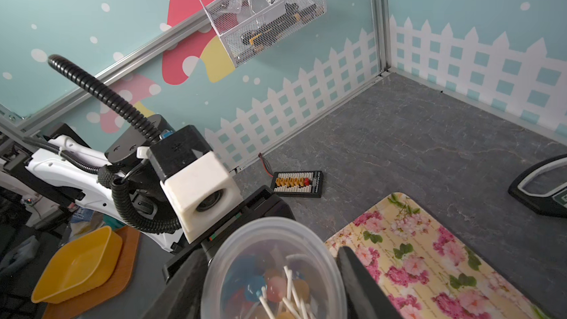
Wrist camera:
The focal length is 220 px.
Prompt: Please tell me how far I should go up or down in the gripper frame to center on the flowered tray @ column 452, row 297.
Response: 27.6 centimeters down

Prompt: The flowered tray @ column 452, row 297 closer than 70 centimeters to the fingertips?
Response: yes

